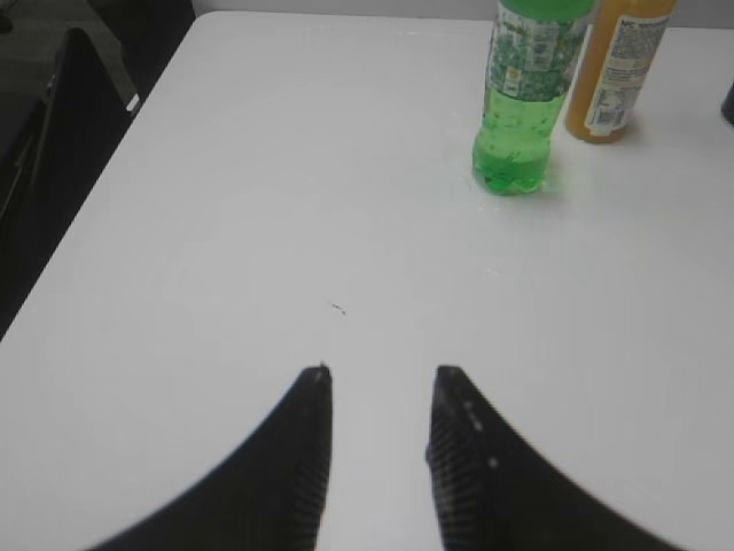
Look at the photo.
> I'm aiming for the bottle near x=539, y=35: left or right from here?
right
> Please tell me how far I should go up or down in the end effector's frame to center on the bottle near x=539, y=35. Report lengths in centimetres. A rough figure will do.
up: 8
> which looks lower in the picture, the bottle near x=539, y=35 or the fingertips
the fingertips
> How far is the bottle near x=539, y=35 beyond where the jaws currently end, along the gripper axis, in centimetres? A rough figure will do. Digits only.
28
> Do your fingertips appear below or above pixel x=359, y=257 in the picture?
below
